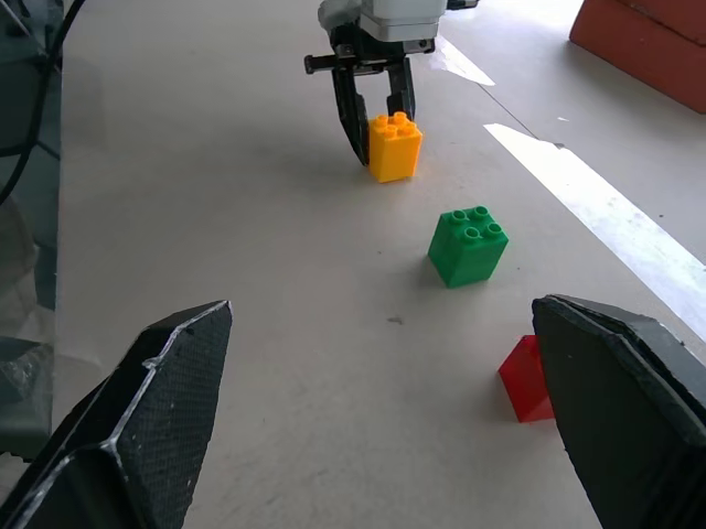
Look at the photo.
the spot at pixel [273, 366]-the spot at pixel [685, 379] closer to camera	the spot at pixel [685, 379]
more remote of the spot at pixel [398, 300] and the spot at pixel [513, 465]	the spot at pixel [398, 300]
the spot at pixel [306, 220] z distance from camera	29.6 cm
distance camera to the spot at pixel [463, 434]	20.9 cm
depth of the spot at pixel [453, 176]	33.9 cm
